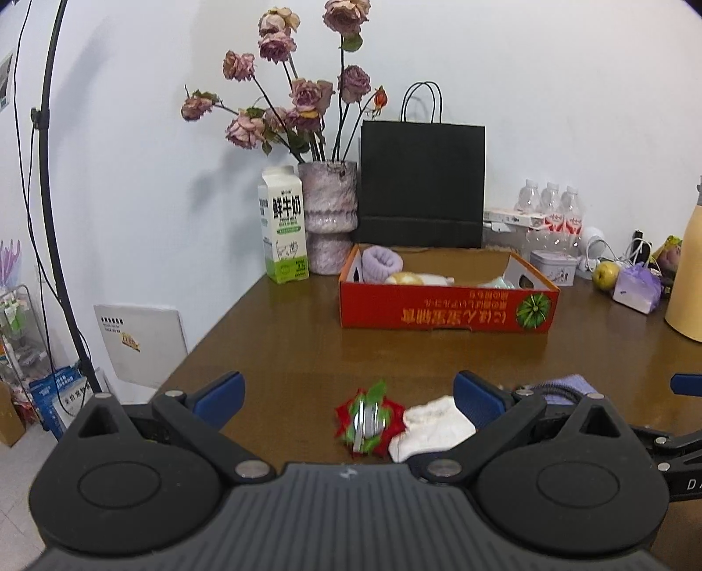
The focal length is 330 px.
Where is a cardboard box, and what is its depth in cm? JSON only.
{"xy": [461, 306], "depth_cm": 44.3}
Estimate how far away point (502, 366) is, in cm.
37.4
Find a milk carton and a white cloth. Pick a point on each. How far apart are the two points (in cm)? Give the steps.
Milk carton: at (281, 189), depth ≈ 60.5 cm
White cloth: at (437, 425), depth ≈ 27.3 cm
Gap across the image ≈ 38.4 cm
Depth gap = 60.5 − 27.3 = 33.2 cm
Total distance = √(gap across the image² + depth gap²) = √(38.4² + 33.2²) = 50.8 cm
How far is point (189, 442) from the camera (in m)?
0.067
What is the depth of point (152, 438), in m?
0.080
